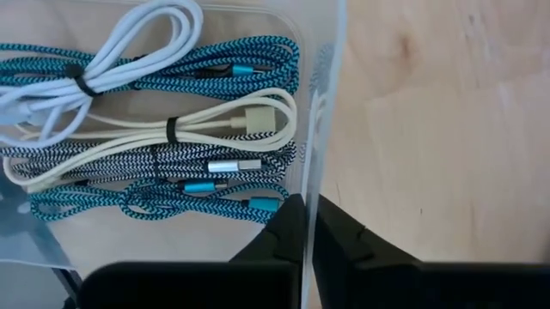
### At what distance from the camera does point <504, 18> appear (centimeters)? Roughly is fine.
13 cm

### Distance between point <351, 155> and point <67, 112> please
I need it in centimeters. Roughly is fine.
16 cm

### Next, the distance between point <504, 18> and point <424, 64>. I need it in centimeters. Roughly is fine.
4 cm

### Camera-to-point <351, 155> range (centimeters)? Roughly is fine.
16 cm

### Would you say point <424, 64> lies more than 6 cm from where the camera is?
yes

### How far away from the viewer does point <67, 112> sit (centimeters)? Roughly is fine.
15 cm

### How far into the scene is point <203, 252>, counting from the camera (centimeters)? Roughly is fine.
19 cm

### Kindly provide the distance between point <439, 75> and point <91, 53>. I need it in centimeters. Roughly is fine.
19 cm

